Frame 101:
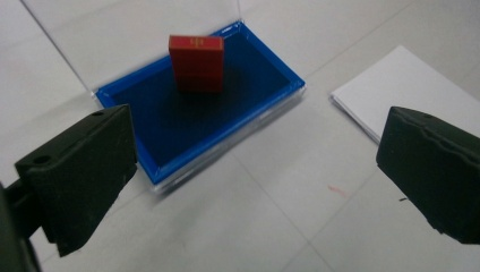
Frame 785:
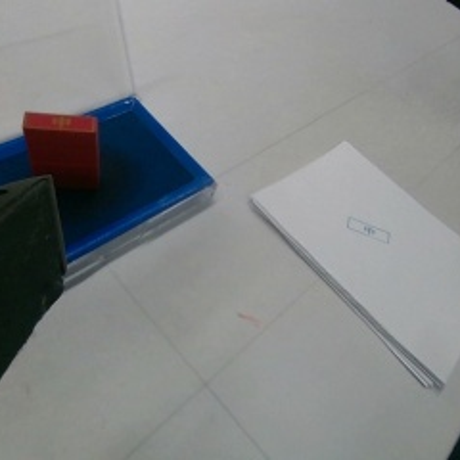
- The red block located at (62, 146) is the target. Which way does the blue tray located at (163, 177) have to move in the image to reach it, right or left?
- Left.
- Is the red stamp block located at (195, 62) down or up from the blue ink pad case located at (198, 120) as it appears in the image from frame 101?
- Up.
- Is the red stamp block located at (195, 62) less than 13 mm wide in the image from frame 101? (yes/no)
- No.
